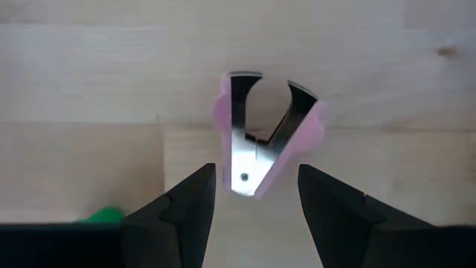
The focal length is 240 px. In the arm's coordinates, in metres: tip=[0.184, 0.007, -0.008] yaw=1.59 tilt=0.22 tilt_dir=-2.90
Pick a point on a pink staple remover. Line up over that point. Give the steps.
Pink staple remover: at (248, 161)
Going straight down, the gripper lands at: (259, 173)
Error right in the picture: about -0.005 m
Error up in the picture: about 0.005 m
Picture right, in the arm's axes = (cos(yaw), sin(yaw)) = (cos(1.59), sin(1.59)) = (-0.019, 1.000)
Picture up, in the arm's axes = (-sin(yaw), cos(yaw)) = (-1.000, -0.019)
Move = error right * picture right + error up * picture up = -0.005 * (-0.019, 1.000) + 0.005 * (-1.000, -0.019) = (-0.005, -0.005) m
New position = tip + move = (0.184, 0.007) + (-0.005, -0.005) = (0.179, 0.002) m
Length of the move = sqrt((-0.005)^2 + (-0.005)^2) = 0.007 m
Already lined up (within 0.02 m)? 0.007 < 0.02, so yes
